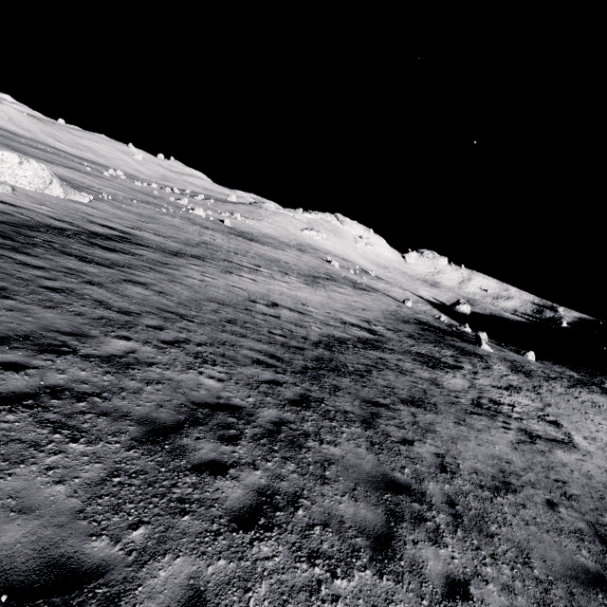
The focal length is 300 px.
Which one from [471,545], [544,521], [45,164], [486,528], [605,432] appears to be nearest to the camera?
[471,545]

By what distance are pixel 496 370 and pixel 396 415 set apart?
1807cm

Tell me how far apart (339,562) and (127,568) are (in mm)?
2680

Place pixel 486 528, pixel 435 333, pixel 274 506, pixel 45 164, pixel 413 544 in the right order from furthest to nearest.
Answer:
pixel 45 164 > pixel 435 333 > pixel 486 528 > pixel 413 544 > pixel 274 506

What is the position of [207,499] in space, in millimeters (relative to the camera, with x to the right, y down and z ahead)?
(-1390, 2828, 4383)

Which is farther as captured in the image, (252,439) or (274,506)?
(252,439)

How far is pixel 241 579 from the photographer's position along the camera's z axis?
139 inches

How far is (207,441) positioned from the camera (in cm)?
558

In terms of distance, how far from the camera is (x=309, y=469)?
590cm

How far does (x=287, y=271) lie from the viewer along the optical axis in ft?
111

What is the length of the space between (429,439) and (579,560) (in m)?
3.72

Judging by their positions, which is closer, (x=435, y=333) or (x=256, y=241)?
(x=435, y=333)

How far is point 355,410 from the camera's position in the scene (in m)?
9.35

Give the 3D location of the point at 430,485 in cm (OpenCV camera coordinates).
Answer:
(292, 418, 699)

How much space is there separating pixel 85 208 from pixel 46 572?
29.6 metres

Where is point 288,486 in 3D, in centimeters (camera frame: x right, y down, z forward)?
(-26, 317, 527)

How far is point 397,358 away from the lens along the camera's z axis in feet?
58.7

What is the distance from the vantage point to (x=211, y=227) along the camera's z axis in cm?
4731

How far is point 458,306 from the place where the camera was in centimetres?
6706

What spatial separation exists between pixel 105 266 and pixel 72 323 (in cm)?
660

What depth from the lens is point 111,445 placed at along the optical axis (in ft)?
15.3

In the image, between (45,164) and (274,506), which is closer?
(274,506)

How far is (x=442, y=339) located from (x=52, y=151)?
3189 inches
